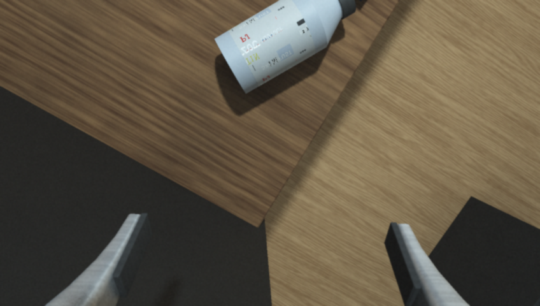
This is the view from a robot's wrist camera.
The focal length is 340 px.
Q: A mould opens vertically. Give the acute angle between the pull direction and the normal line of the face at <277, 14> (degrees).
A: About 32°
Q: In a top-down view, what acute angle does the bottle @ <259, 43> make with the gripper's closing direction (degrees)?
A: About 32°
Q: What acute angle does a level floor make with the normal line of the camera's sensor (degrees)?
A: About 79°
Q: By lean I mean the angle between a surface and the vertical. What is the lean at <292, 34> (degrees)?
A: About 80°
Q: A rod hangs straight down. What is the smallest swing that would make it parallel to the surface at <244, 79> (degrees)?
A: About 53°
